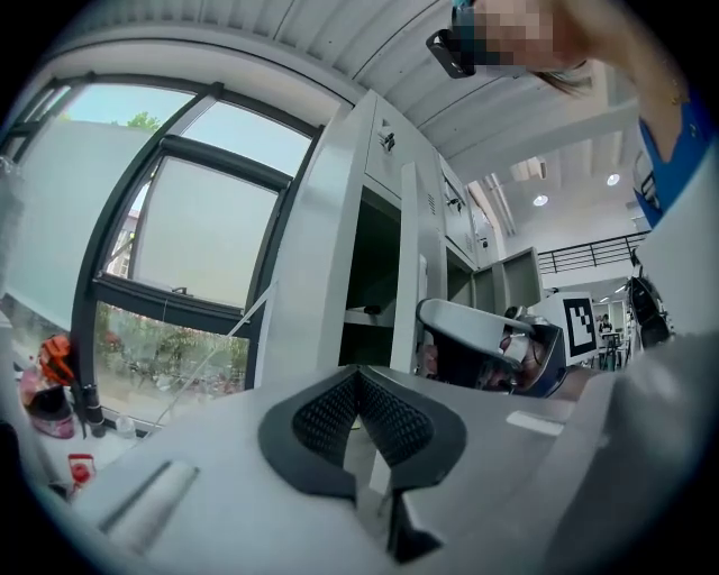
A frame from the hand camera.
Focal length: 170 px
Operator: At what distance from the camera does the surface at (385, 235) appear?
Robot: 40.5 centimetres
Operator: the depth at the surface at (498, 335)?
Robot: 12.0 centimetres
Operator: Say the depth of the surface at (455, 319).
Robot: 14.2 centimetres
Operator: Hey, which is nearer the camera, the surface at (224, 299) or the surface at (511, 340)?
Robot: The surface at (511, 340)
